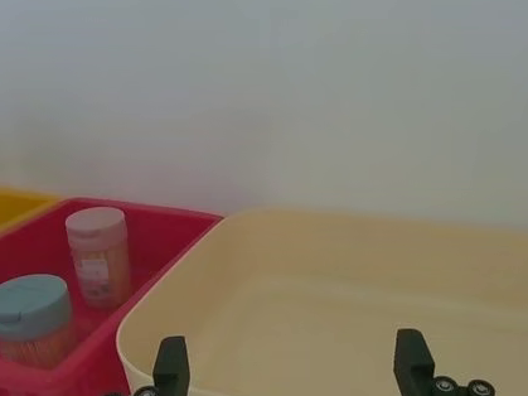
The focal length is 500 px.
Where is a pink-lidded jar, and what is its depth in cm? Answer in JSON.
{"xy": [97, 228], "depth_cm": 41.4}
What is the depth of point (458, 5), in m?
0.36
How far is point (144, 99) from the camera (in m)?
0.47
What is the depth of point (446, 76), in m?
0.39
